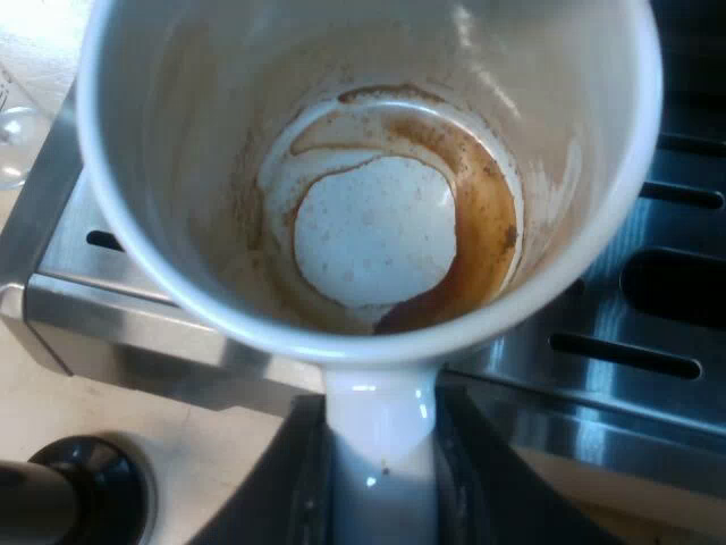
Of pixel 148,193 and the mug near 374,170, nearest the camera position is pixel 148,193.
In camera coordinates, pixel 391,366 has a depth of 9.6cm.
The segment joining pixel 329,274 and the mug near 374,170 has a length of 2.7cm.
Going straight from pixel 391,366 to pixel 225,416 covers 16.4cm.
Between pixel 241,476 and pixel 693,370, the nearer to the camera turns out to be pixel 693,370.
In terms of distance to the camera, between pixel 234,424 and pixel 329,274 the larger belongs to pixel 234,424.
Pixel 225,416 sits 24.7cm from the camera.
